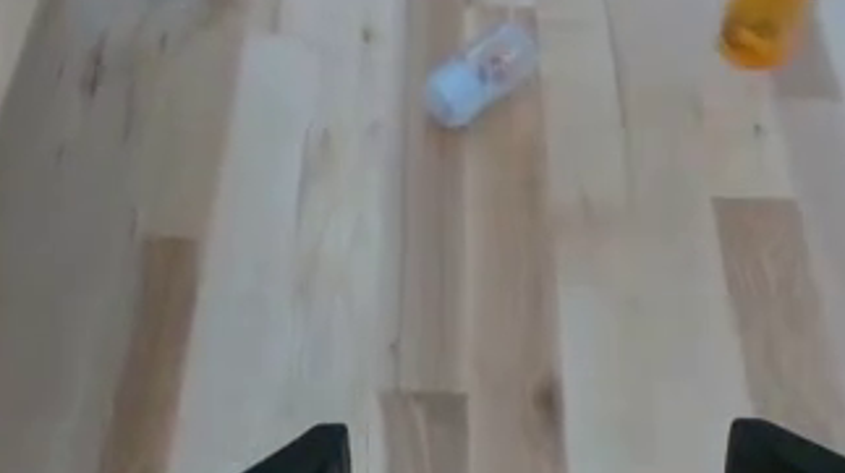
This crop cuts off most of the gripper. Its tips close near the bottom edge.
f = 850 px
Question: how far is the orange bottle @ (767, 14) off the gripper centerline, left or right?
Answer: 0.156 metres to the right.

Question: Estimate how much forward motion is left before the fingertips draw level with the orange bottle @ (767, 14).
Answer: 0.394 metres.

